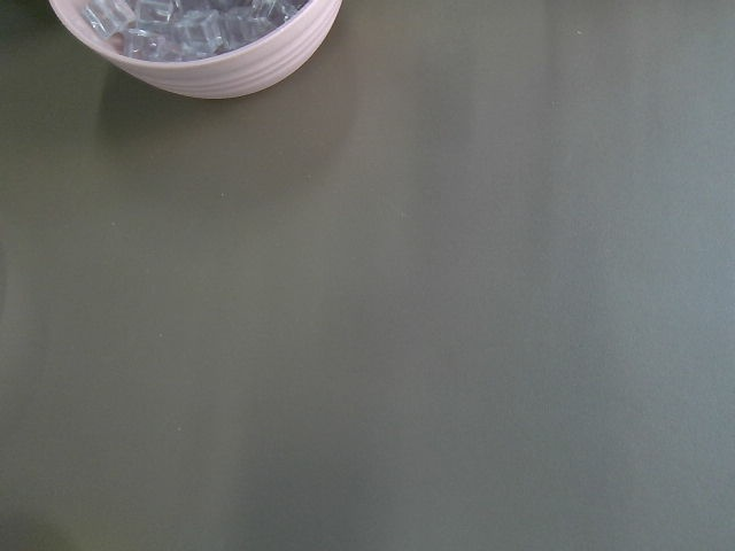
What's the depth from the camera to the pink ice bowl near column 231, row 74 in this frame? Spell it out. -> Three hundred twenty-one millimetres.
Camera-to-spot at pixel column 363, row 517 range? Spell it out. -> Three hundred twenty-seven millimetres.
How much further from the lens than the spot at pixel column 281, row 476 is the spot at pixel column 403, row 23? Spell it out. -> Sixty-four millimetres.
